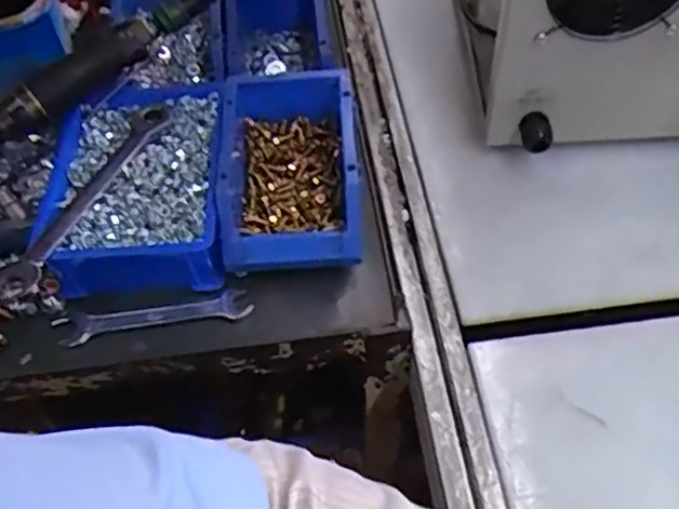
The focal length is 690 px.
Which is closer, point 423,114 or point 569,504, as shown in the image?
point 569,504

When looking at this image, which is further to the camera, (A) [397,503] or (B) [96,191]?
(B) [96,191]

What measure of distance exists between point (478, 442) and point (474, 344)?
0.265ft

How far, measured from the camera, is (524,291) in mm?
584

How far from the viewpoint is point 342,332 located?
53.3 centimetres

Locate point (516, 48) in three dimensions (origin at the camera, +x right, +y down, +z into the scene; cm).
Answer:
(14.2, -16.5, 55.3)

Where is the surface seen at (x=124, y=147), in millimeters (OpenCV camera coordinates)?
(-189, -94, 602)

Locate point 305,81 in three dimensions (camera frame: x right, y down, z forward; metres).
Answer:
(-0.031, -0.157, 0.625)

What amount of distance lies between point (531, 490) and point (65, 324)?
378mm

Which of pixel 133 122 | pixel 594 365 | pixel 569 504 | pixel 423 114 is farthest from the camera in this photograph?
pixel 423 114

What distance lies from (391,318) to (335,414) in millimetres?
324

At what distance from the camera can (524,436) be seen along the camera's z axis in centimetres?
49.7

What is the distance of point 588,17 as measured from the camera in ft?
1.780

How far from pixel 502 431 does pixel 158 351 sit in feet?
0.880

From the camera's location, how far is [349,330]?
1.750 feet

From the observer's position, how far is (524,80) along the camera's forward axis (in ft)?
1.914

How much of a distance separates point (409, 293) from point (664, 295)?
0.214 meters

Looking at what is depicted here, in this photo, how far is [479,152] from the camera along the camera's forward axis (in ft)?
2.137

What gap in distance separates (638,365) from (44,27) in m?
0.617

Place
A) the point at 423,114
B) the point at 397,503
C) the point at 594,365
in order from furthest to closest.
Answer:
the point at 423,114, the point at 594,365, the point at 397,503

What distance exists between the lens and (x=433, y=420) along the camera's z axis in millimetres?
509

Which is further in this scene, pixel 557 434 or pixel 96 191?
pixel 96 191

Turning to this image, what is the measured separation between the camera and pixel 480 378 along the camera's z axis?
1.733ft
